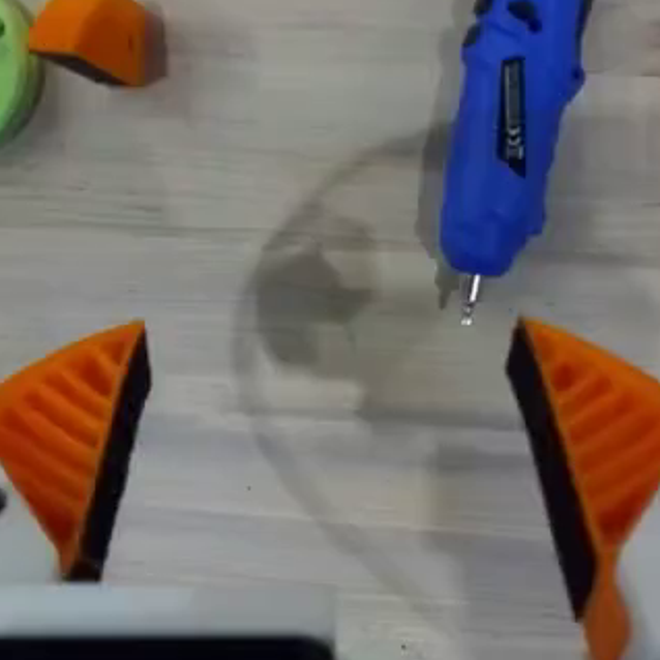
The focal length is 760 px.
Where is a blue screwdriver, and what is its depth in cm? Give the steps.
Position in the image: (524, 77)
Endpoints: (455, 122), (557, 138)
Span in the image = √((557 − 455)² + (138 − 122)²) = 103 px
Physical span ≈ 4.5 cm
Depth = focal length × physical span / span in the image = 760 × 4.5 / 103 = 33.2 cm
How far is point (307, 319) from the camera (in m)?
0.39
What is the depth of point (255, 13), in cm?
37.0
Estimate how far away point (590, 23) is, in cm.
36.1
